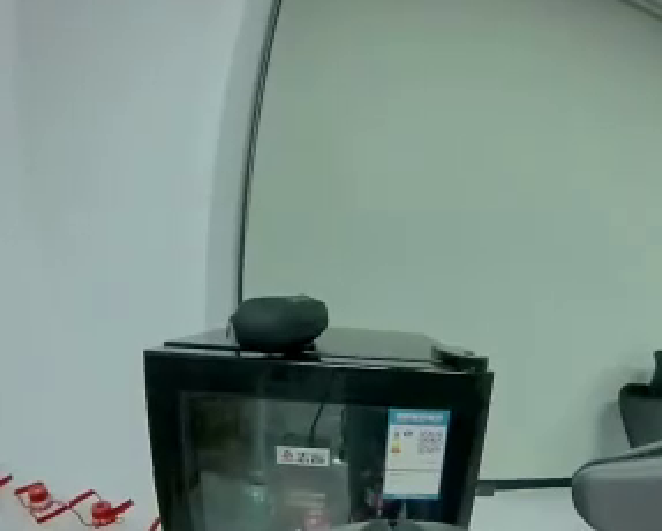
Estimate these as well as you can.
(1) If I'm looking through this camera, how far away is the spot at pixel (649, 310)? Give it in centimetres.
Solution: about 100.2 cm
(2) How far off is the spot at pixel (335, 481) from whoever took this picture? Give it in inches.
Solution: about 13.1 in
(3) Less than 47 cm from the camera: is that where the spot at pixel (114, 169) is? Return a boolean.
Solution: false
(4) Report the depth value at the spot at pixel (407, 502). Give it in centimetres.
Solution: about 32.3 cm
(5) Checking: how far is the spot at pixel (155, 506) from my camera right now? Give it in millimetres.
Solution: about 847 mm
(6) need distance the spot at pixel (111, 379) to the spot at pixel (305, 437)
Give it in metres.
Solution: about 0.857 m
